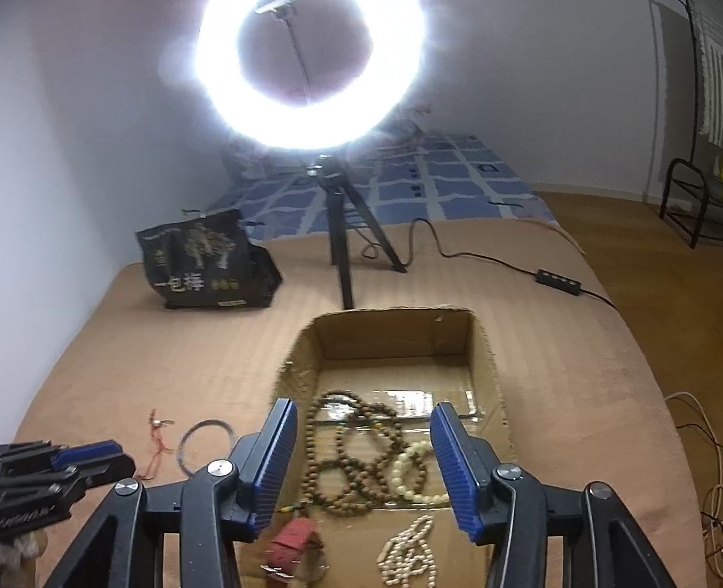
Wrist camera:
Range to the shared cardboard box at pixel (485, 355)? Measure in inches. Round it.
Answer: 10 inches
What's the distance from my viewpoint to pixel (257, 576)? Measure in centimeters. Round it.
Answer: 14 centimeters
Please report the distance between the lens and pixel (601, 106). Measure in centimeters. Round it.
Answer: 117 centimeters
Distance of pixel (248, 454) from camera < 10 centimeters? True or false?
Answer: True
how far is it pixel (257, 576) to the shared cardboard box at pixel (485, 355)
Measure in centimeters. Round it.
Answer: 24 centimeters
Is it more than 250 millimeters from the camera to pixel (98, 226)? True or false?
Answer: True
